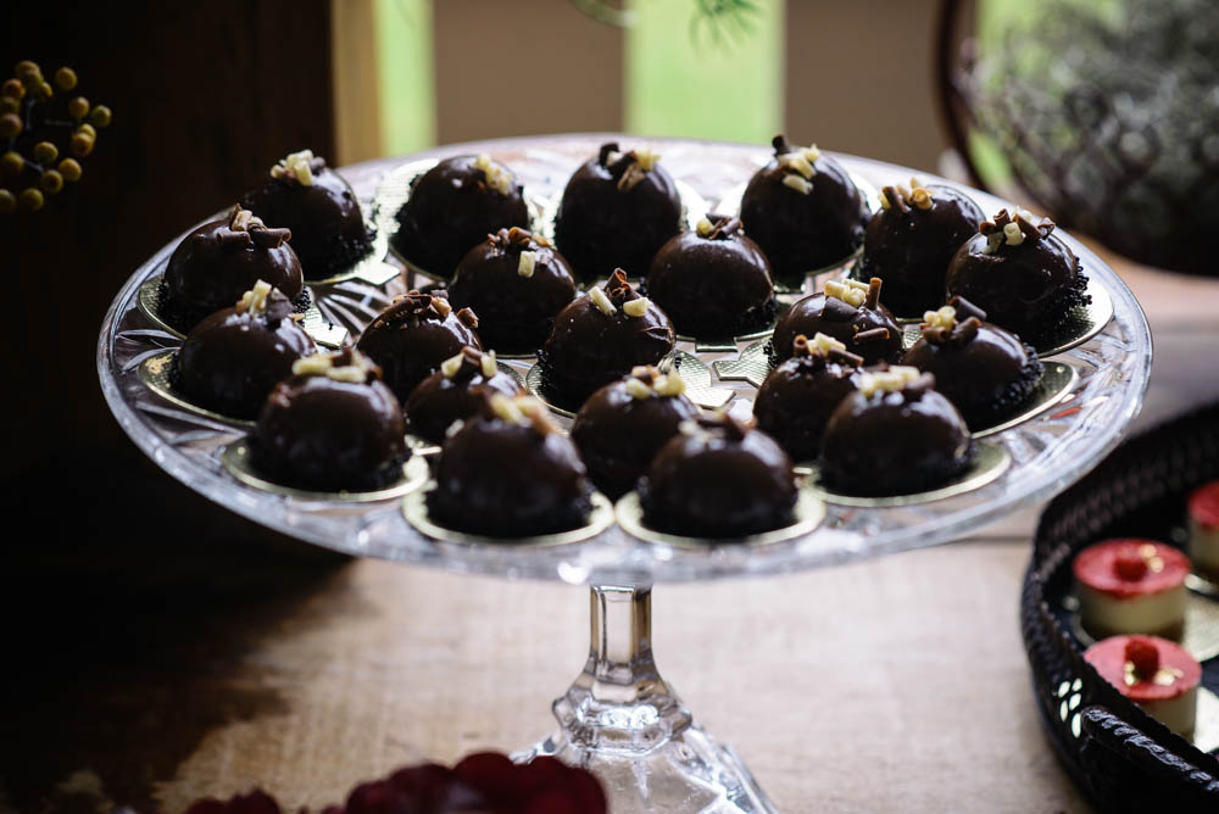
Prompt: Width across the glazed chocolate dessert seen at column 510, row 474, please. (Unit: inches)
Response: 1.7 inches

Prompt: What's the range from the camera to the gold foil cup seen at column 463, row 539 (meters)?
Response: 0.652 meters

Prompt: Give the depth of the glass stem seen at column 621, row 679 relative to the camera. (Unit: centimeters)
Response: 80.2 centimeters

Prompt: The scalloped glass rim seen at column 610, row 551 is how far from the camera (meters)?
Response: 0.648 meters

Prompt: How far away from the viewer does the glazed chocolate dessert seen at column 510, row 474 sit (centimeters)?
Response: 65.6 centimeters

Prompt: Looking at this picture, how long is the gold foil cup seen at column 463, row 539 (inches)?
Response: 2.3 inches

